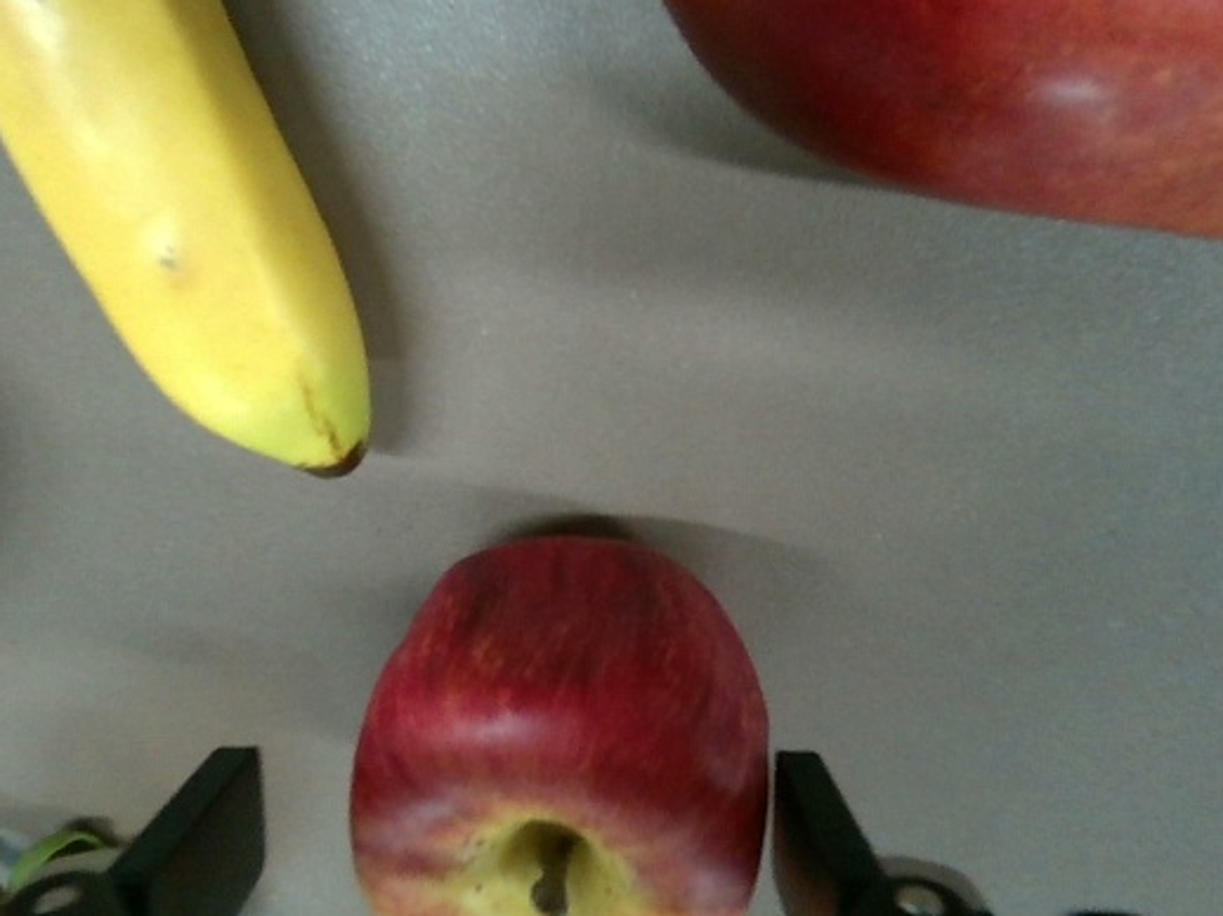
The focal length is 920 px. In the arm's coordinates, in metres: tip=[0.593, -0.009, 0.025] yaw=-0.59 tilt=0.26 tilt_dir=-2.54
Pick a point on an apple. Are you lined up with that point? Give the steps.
Apple: at (560, 768)
Where the gripper would land: (516, 804)
Offset right in the image ≈ 0.012 m
Offset up in the image ≈ 0.032 m
Image right, in the arm's axes = (cos(yaw), sin(yaw)) = (cos(-0.59), sin(-0.59)) = (0.831, -0.556)
Image up, in the arm's axes = (-sin(yaw), cos(yaw)) = (0.556, 0.831)
Move = offset right × image right + offset up × image up = 0.012 × (0.831, -0.556) + 0.032 × (0.556, 0.831) = (0.028, 0.020) m
Target = tip + move = (0.593, -0.009) + (0.028, 0.020) = (0.621, 0.011) m
Length of the move = √(0.028² + 0.020²) = 0.034 m
Lined up (within 0.02 m)? 0.034 ≥ 0.02, so no
